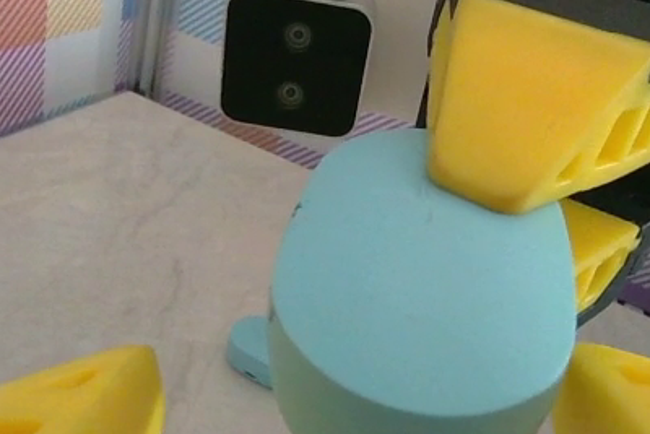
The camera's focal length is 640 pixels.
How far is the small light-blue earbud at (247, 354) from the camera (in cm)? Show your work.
True span ≈ 4.1 cm
Endpoints: (245, 317), (249, 376)
Apparent span = √((249 − 245)² + (376 − 317)²) = 59 px
Depth = focal length × true span / apparent span = 640 × 4.1 / 59 = 44.5 cm
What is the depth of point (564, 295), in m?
0.082
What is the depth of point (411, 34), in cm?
19.6
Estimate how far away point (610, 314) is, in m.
0.643
